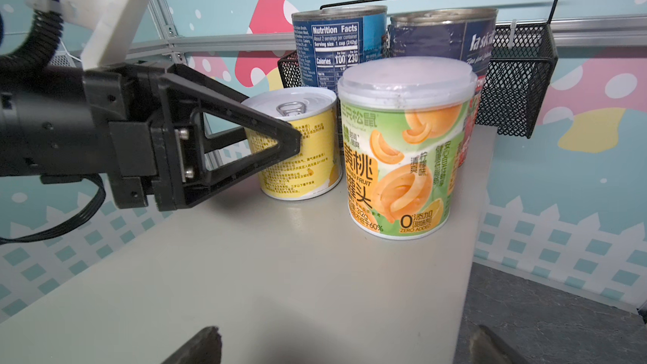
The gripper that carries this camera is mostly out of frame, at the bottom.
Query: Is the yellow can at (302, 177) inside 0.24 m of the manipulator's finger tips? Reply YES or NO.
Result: YES
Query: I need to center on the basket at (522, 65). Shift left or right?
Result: right
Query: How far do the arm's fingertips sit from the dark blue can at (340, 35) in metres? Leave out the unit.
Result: 0.202
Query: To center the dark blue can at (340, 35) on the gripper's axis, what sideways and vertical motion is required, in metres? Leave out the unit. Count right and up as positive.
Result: [-0.001, 0.105]
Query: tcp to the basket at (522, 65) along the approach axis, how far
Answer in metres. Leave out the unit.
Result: 0.232
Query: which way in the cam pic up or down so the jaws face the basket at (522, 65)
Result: up
